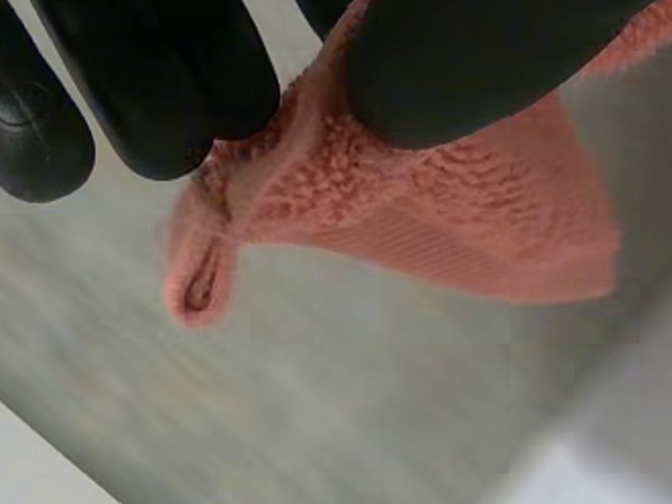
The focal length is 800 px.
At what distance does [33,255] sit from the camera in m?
0.568

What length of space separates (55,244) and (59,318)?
0.054 meters

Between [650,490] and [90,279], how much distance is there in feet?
1.243

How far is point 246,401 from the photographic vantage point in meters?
0.583

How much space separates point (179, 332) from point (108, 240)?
0.084 meters

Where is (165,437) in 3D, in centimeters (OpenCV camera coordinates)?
(-12.5, 13.6, 58.6)

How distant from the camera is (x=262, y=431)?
0.586m

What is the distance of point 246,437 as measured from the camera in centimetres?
58.6

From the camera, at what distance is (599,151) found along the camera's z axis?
1.849 feet

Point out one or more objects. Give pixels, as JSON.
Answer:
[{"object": "towel", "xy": [435, 192]}]

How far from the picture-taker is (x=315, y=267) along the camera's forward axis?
57.1 cm

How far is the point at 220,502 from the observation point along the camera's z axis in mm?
592

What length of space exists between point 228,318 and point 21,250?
0.160 metres

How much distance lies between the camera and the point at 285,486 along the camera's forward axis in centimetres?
59.1

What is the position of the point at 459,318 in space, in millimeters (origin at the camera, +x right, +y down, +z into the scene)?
(85, 45, 577)
